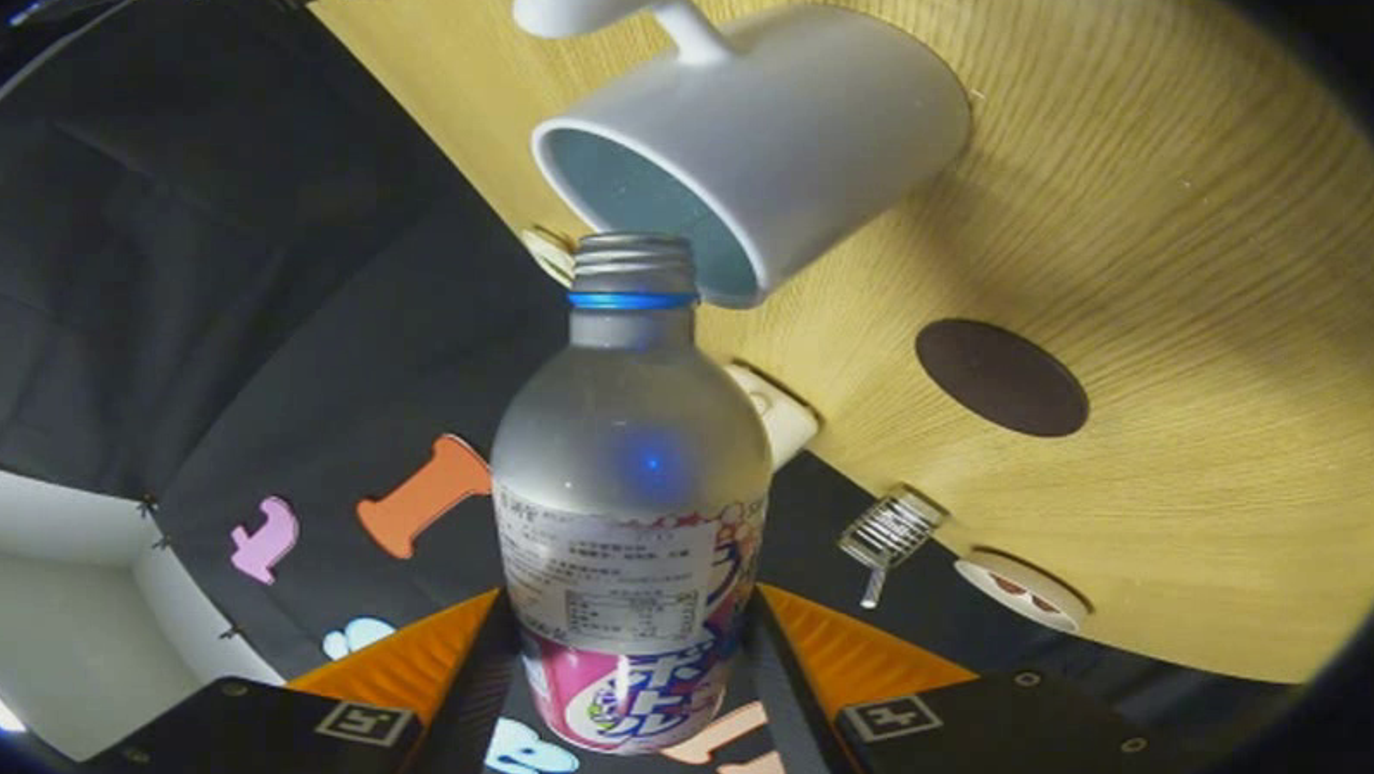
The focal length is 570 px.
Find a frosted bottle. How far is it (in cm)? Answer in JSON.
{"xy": [634, 484], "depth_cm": 10.0}
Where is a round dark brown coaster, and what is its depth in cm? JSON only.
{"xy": [1002, 377], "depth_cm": 19.0}
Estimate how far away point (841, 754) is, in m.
0.07
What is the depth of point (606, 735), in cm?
12.1
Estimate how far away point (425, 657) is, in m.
0.10
